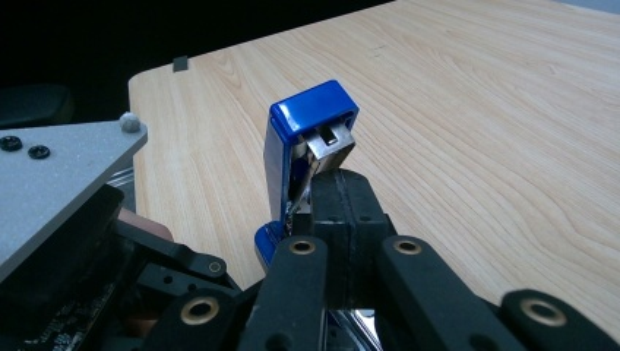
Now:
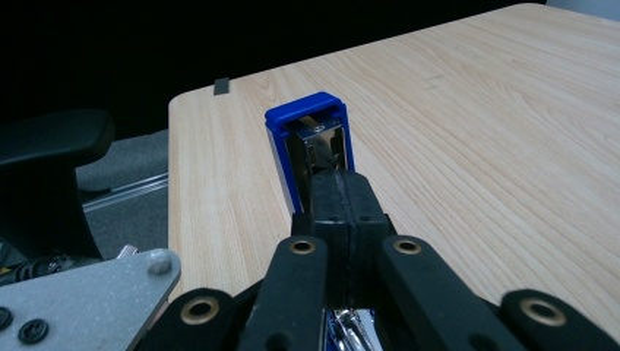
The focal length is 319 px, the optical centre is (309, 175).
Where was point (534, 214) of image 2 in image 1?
[455, 148]
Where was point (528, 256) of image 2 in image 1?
[448, 179]
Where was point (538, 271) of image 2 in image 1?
[455, 188]
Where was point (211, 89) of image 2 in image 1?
[170, 67]
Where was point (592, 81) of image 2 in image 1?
[510, 45]
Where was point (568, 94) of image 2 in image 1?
[490, 56]
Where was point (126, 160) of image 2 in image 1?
hidden
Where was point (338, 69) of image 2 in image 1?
[292, 44]
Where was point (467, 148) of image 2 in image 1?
[404, 102]
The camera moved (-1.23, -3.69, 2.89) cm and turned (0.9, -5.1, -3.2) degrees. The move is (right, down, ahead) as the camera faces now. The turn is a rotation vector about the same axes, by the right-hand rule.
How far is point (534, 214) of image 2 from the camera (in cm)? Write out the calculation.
Same point in image 1: (455, 148)
Lens distortion: small
With the camera's turn undone = (455, 148) rotated by (-0.9, 5.1, 3.2) degrees = (492, 161)
Parallax in y = 161 - 214 = -53 px
Pixels from centre = 161 - 175 = -14 px
Depth = (focal length * move down - pixels from centre * move ahead) / parallax = (319 * (-3.69) - (-14) * 2.89) / (-53) = (-1177.11 - (-40.46)) / (-53) = -1136.65 / (-53) = 21.4 cm
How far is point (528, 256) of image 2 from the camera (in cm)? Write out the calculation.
Same point in image 1: (448, 179)
Lens distortion: small
With the camera's turn undone = (448, 179) rotated by (-0.9, 5.1, 3.2) degrees = (483, 193)
Parallax in y = 193 - 256 = -63 px
Pixels from centre = 193 - 175 = 18 px
Depth = (focal length * move down - pixels from centre * move ahead) / parallax = (319 * (-3.69) - 18 * 2.89) / (-63) = (-1177.11 - 52.02) / (-63) = -1229.13 / (-63) = 19.5 cm
